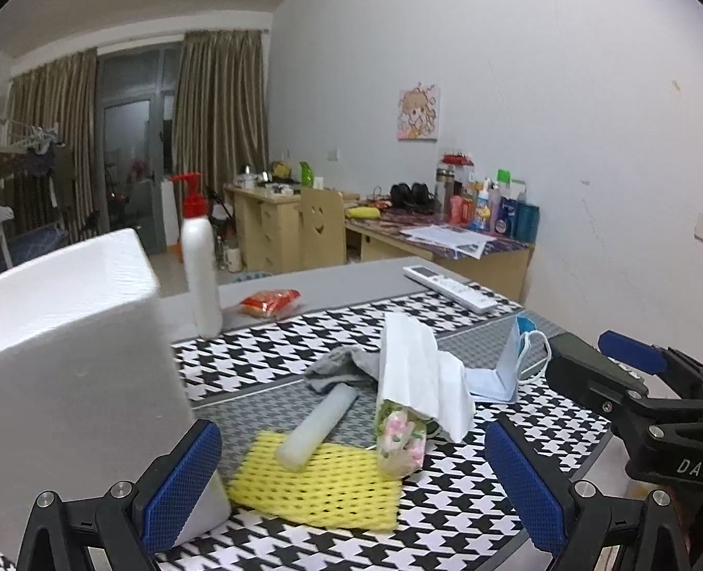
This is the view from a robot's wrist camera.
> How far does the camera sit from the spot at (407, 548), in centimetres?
14.4 cm.
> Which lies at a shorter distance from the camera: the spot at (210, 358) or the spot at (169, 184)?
The spot at (210, 358).
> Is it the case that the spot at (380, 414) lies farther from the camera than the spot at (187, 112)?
Nope.
